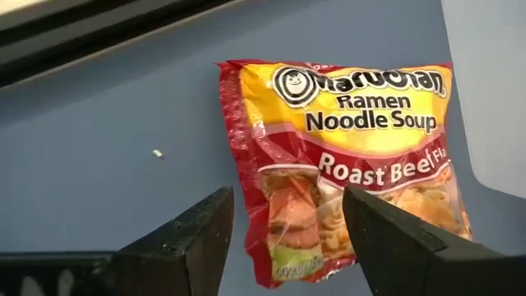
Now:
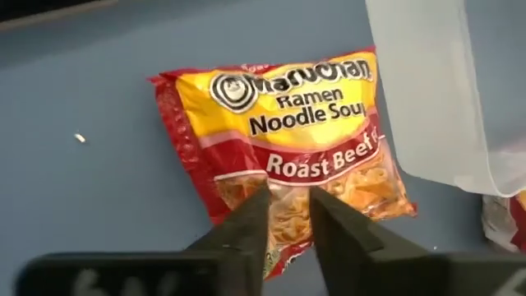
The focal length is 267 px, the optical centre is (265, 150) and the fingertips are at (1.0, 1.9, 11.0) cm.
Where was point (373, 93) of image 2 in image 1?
[444, 110]
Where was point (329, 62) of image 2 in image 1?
[398, 70]
